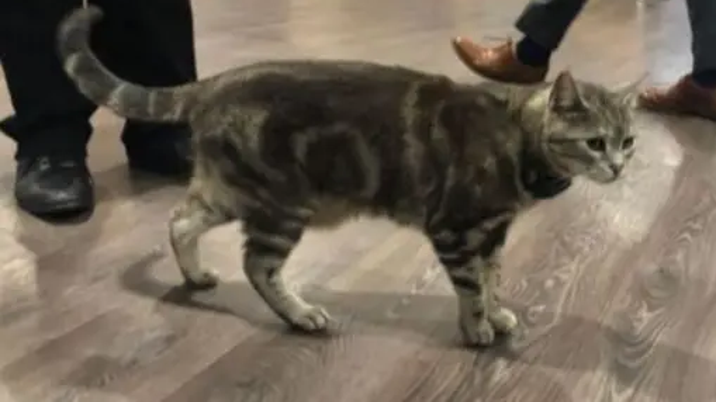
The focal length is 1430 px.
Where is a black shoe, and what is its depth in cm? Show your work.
Pixel: (54, 186)
Edges: (16, 179), (93, 194)
Apparent span = sqrt((93 - 16)^2 + (194 - 179)^2) = 78 px
Real span: about 12.5 cm
Distance = focal length * real span / apparent span = 1430 * 12.5 / 78 = 229.2 cm
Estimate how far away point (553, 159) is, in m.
1.90
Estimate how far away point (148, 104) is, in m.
1.97
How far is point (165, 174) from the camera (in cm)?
247.2
